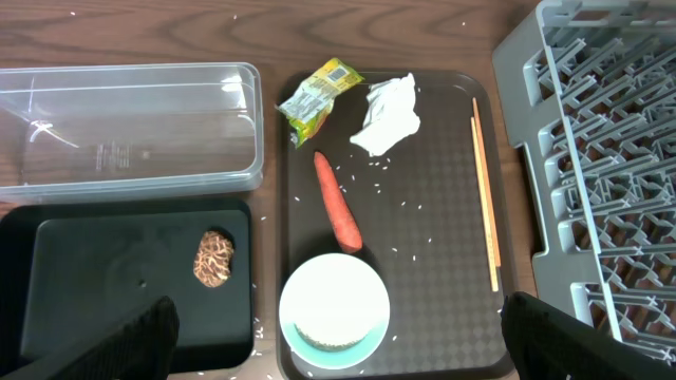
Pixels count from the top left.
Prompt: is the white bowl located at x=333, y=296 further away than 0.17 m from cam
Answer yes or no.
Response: Yes.

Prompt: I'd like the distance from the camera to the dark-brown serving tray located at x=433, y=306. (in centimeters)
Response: Approximately 42.5 cm.

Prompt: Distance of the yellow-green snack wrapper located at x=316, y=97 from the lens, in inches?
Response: 17.0 in or so.

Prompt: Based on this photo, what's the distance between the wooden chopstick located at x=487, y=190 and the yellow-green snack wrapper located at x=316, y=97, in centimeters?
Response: Roughly 26.1 cm in a straight line.

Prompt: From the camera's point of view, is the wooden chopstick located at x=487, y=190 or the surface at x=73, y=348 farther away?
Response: The farther one is the wooden chopstick located at x=487, y=190.

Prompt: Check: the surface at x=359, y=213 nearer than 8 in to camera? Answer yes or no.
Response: No.

